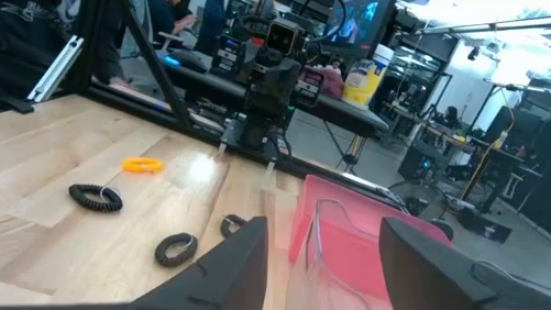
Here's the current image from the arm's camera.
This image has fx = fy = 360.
range offset pixel (172, 10) behind pixel (25, 235)	11.1 feet
range pixel (25, 235) to pixel (546, 196)	18.7 feet
pixel (496, 225) z distance from camera	12.5 feet
pixel (493, 114) z-depth	15.5 feet
pixel (2, 120) camera distance	1.7 feet
pixel (179, 128) depth estimate	2.4 feet
